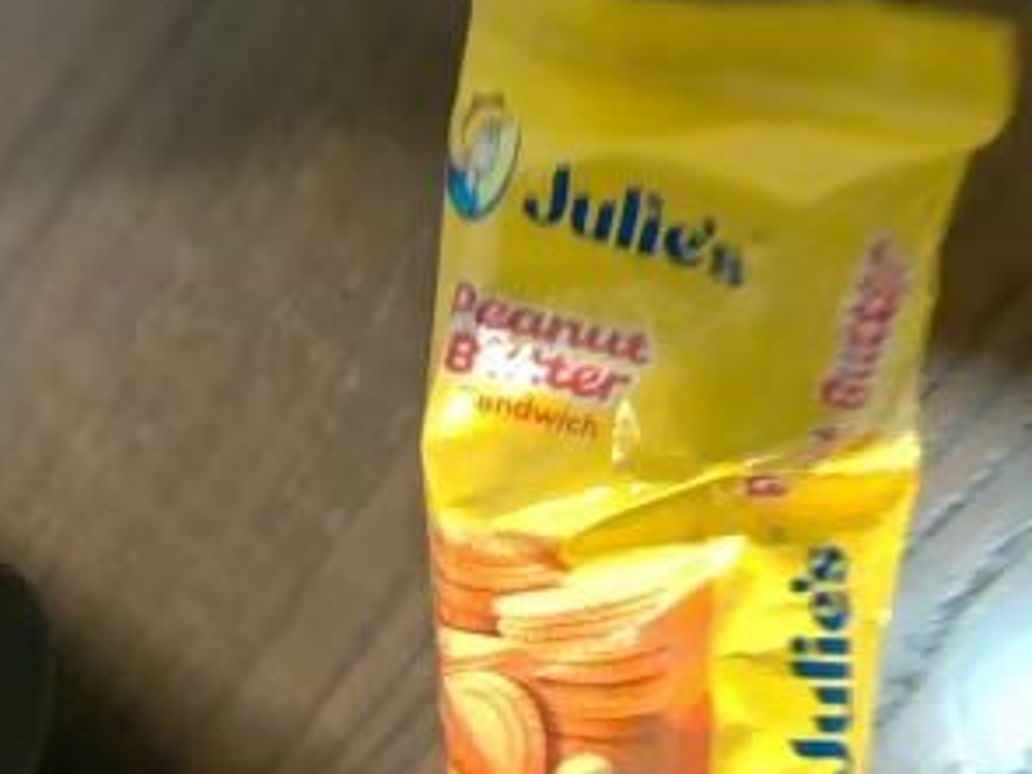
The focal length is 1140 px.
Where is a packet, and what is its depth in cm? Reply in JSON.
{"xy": [711, 148], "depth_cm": 10.7}
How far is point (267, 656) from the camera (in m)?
0.165
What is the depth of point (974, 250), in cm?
12.7
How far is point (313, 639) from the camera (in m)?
0.162
